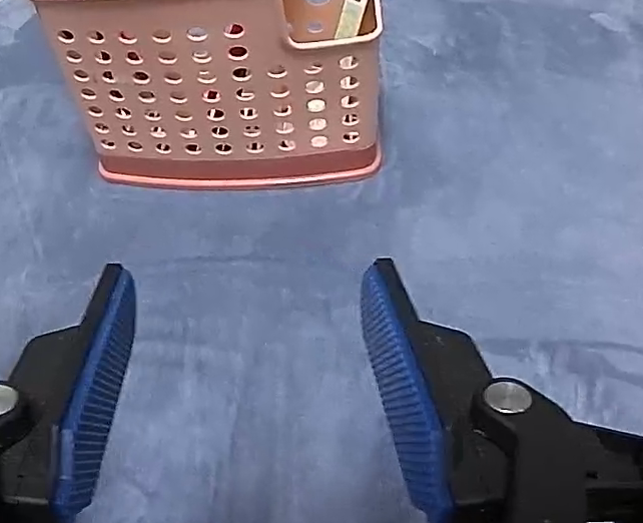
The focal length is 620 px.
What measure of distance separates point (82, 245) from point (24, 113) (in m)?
0.152

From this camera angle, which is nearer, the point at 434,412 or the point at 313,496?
the point at 434,412

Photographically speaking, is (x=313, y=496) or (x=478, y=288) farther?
(x=478, y=288)

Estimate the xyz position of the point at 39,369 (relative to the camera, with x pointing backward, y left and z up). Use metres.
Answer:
(-0.086, 0.041, -0.018)

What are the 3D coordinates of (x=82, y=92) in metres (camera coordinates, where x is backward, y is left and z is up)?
(-0.335, 0.140, 0.096)

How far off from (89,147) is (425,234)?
0.240 m

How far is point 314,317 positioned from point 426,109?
0.572 feet

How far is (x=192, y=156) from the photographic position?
369 mm

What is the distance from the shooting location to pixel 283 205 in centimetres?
38.0

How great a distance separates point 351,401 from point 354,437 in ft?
0.064

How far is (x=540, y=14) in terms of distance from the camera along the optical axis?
472 mm

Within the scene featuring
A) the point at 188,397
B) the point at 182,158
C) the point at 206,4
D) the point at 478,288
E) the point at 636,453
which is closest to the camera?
the point at 636,453

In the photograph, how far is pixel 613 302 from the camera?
1.078 ft

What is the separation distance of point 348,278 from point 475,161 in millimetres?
118

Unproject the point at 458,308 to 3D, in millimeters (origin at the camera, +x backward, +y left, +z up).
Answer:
(-335, -74, -27)

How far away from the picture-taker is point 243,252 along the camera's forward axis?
0.362 m

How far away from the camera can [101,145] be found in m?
0.371

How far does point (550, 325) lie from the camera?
1.067ft

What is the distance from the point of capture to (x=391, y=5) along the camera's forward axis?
48.6 centimetres

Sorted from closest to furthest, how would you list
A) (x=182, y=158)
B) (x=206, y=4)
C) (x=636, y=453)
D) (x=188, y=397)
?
(x=636, y=453), (x=206, y=4), (x=188, y=397), (x=182, y=158)

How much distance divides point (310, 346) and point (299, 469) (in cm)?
6.7

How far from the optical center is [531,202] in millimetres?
370

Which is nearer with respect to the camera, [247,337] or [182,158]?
[247,337]
